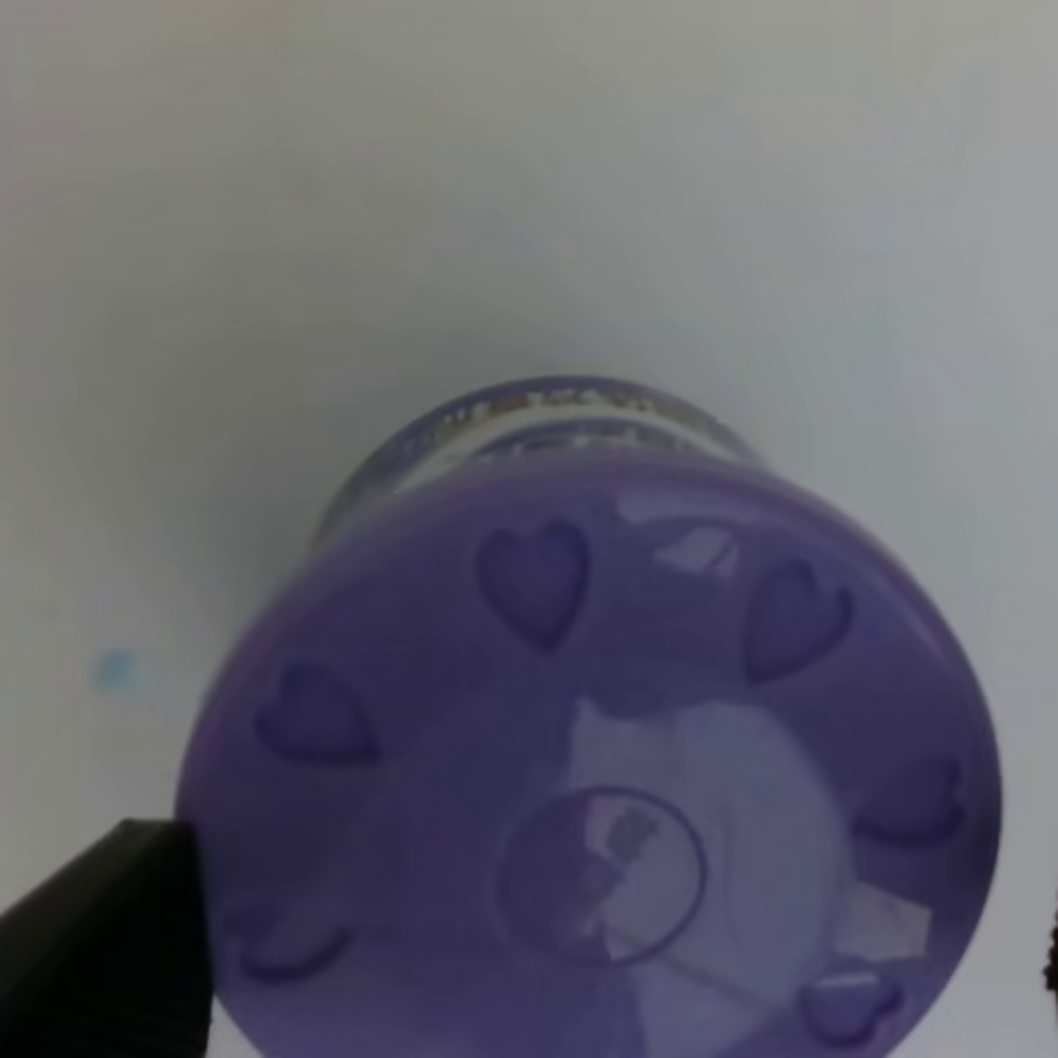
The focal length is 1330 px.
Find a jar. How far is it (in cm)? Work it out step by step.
Pixel: (598, 774)
Edges: (197, 726), (988, 726)
Span in the image = 988 - 197 = 791 px
Actual span ≈ 6.5 cm
Distance = focal length × actual span / span in the image = 1330 × 6.5 / 791 = 10.9 cm
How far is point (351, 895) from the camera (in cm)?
11.2
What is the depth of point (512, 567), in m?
0.10
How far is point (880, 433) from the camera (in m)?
0.16
